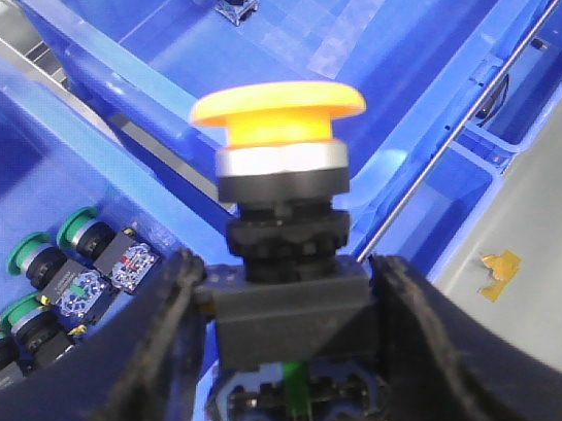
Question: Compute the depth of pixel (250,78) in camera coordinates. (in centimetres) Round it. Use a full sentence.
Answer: The estimated depth of pixel (250,78) from the camera is 47 cm.

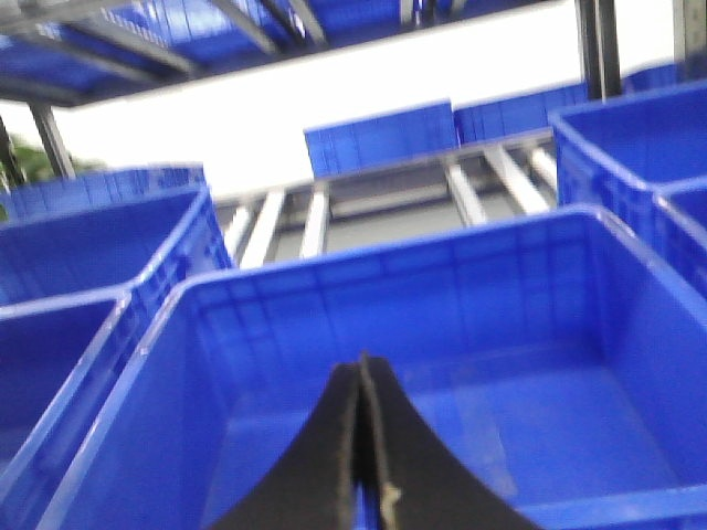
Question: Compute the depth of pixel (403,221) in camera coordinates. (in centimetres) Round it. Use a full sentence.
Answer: The estimated depth of pixel (403,221) from the camera is 108 cm.

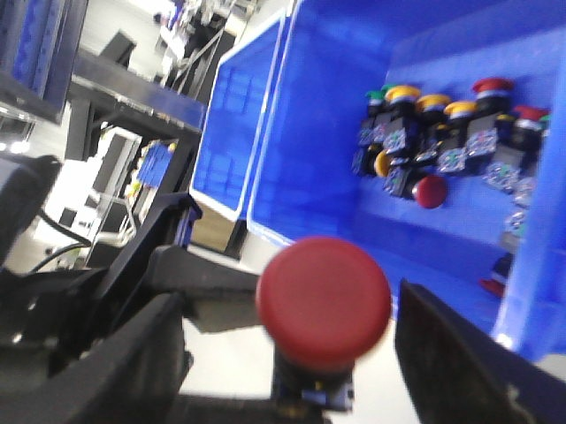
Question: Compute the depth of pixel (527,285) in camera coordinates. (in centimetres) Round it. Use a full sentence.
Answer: The estimated depth of pixel (527,285) from the camera is 21 cm.

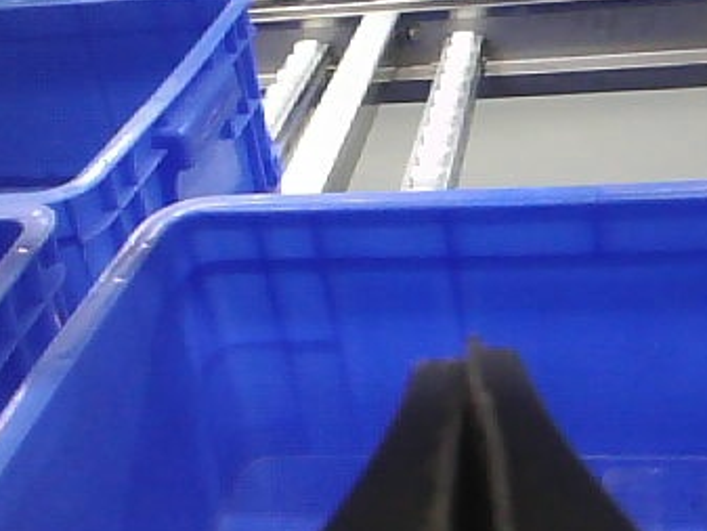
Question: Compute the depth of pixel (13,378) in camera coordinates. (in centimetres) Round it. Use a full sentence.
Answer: The estimated depth of pixel (13,378) from the camera is 47 cm.

